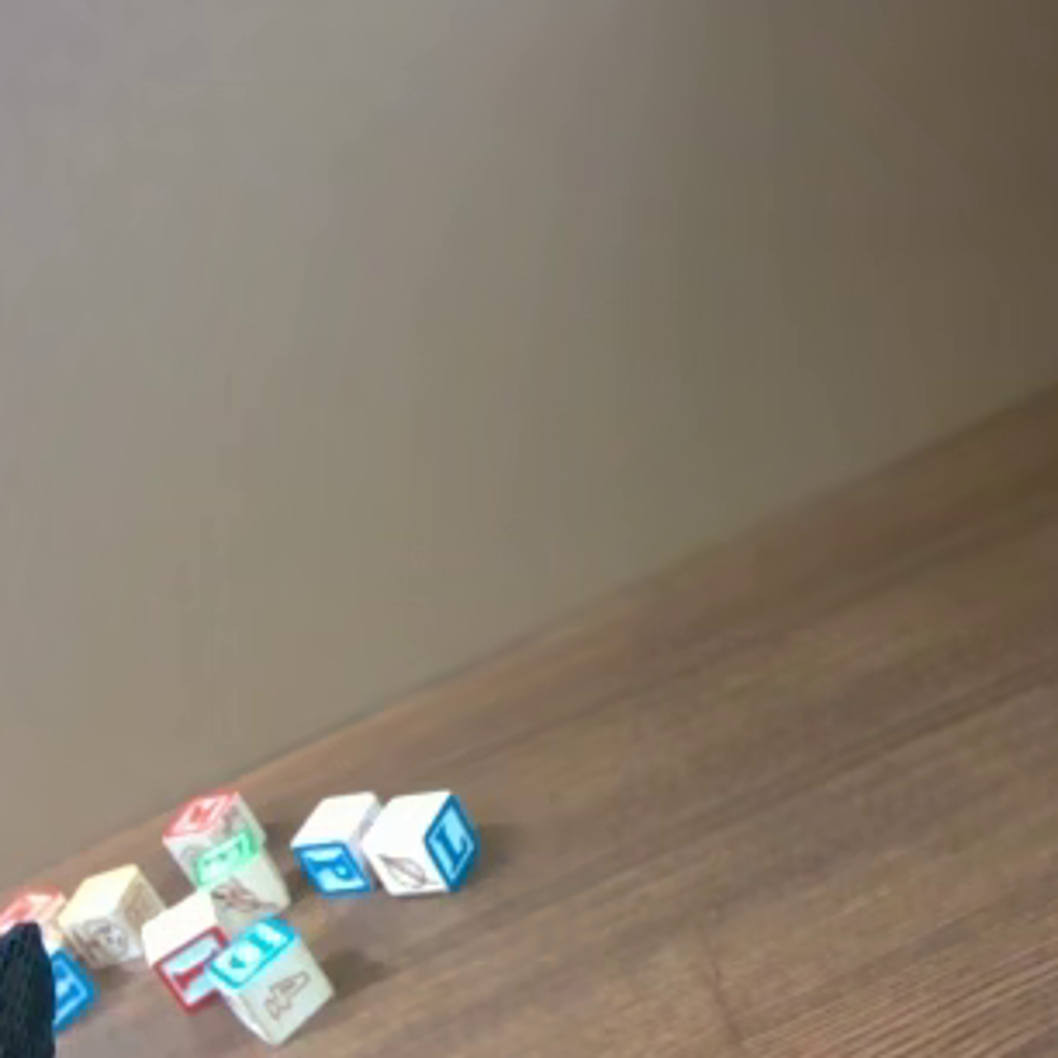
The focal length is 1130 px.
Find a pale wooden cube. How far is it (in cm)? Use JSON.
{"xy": [271, 980], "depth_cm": 41.0}
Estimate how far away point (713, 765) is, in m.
0.464
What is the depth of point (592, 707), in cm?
54.8
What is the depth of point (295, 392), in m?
0.581
